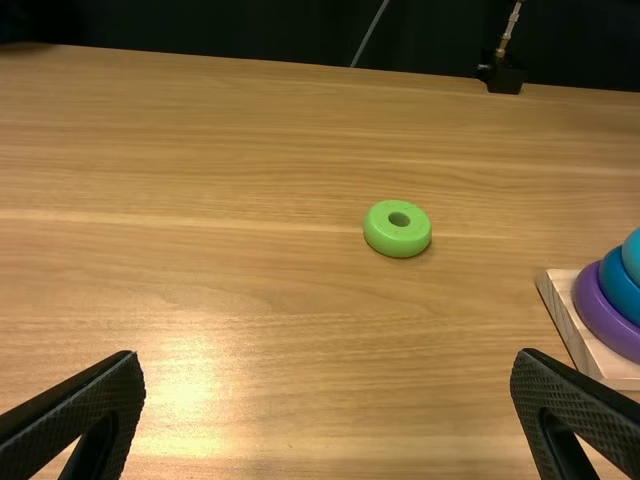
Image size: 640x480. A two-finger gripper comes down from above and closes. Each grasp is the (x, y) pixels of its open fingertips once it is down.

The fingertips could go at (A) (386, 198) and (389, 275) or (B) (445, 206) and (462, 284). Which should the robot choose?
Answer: A

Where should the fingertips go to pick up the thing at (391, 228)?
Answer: [[350, 221], [441, 247]]

